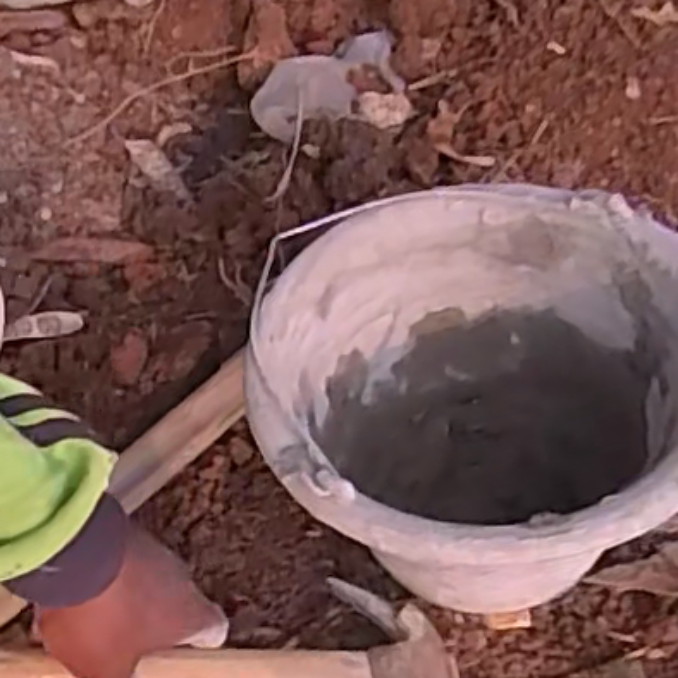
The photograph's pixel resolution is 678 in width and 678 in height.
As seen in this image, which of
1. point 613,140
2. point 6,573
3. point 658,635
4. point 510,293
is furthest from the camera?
point 613,140

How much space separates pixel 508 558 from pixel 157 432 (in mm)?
288

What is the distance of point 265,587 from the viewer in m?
0.638

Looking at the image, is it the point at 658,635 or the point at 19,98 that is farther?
the point at 19,98

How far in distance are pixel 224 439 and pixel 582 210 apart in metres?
0.275

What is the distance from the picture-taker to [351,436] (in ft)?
2.172

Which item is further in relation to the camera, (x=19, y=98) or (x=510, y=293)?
(x=19, y=98)

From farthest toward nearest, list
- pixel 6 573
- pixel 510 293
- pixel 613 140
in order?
pixel 613 140, pixel 510 293, pixel 6 573

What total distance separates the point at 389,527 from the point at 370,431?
20.3 centimetres

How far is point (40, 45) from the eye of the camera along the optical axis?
44.22 inches

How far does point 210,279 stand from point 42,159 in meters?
0.192

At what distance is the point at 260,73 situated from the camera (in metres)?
1.082

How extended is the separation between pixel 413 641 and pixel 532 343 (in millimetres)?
214

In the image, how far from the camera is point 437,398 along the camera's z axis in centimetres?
70.3

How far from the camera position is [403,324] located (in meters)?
0.668

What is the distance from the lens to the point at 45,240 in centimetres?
85.9

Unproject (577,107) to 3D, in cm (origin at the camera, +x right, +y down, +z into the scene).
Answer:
(20.4, -19.8, 92.0)

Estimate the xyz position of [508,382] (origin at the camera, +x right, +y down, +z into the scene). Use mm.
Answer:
(111, 30, 688)

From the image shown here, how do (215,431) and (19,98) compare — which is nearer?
(215,431)

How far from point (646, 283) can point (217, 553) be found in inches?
12.13

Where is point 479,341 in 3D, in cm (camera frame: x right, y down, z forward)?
(9.2, 0.2, 69.0)

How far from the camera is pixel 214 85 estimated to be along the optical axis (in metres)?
1.104

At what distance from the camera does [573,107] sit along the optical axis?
0.921 metres
